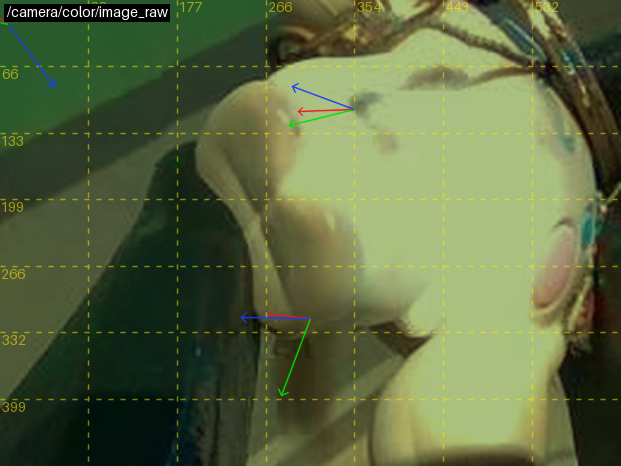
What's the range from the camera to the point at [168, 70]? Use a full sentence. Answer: Relative to the camera, the point at [168, 70] sits at a depth of 417 millimeters.
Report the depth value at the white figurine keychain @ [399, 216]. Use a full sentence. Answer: The depth of the white figurine keychain @ [399, 216] is 81 millimeters.
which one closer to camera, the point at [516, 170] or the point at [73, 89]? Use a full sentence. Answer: Measured from the camera, the closer of the point at [516, 170] and the point at [73, 89] is the point at [516, 170].
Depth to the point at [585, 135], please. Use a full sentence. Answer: In camera coordinates, the point at [585, 135] has a depth of 92 millimeters.
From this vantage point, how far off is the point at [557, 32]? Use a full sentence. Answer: The point at [557, 32] is at a depth of 92 millimeters.
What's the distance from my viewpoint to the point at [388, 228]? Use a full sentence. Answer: The distance between the lens and the point at [388, 228] is 80 millimeters.
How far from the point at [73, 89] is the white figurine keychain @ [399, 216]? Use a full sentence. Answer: The distance separating the white figurine keychain @ [399, 216] and the point at [73, 89] is roughly 321 millimeters.
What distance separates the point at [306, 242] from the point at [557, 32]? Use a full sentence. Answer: A string stretched from the point at [306, 242] to the point at [557, 32] would measure 34 millimeters.
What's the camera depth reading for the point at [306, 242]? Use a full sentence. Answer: The range from the camera to the point at [306, 242] is 79 millimeters.
